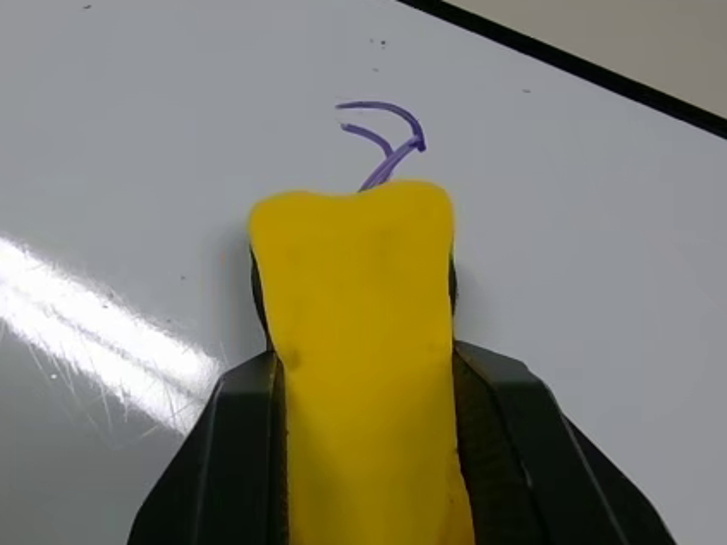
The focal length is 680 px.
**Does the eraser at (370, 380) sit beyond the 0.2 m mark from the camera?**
No.

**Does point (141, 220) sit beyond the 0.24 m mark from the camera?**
No.

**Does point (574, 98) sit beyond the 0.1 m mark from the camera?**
Yes.

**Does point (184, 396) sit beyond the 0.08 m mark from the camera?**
Yes.

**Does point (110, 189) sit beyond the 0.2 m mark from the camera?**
No.

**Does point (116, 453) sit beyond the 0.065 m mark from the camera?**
Yes.

